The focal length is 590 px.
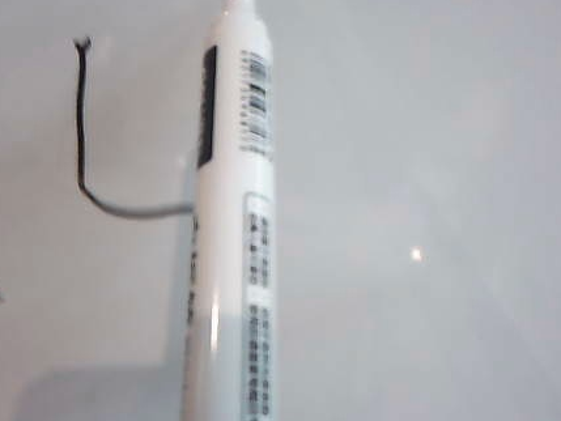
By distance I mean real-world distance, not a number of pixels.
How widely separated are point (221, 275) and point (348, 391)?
15.2 cm

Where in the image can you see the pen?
(230, 238)

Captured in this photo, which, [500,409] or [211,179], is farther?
[500,409]

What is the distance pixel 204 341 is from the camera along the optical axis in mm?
95

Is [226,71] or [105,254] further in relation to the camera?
[105,254]

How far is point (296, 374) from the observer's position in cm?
23.6

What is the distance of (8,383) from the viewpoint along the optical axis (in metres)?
0.28

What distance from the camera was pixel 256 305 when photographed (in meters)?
0.10

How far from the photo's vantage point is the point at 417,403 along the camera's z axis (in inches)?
9.04

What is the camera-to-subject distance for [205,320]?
0.10m

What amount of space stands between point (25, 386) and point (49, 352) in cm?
2.8

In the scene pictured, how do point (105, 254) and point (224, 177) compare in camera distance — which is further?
point (105, 254)

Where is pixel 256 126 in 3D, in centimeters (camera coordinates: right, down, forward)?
(-0.5, -1.7, 11.8)

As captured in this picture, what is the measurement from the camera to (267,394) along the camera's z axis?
0.310 feet

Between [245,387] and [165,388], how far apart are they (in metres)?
0.18

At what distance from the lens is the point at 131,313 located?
0.788 feet

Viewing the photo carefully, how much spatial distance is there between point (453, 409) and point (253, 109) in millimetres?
162

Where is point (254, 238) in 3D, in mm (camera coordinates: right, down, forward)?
(-5, 5, 106)
